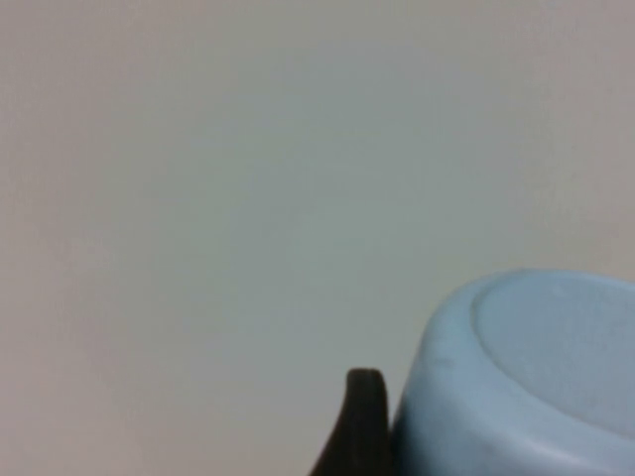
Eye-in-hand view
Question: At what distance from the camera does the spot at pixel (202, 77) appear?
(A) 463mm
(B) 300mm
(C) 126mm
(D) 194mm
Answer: (B)

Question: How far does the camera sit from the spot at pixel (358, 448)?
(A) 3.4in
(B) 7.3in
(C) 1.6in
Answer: (A)

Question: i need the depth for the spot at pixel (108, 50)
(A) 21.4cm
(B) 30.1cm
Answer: (B)

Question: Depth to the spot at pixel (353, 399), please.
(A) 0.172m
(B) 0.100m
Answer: (B)

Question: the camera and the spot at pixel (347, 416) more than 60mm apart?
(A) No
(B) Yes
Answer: (B)

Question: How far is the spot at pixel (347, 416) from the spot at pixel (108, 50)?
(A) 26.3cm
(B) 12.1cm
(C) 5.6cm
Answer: (A)

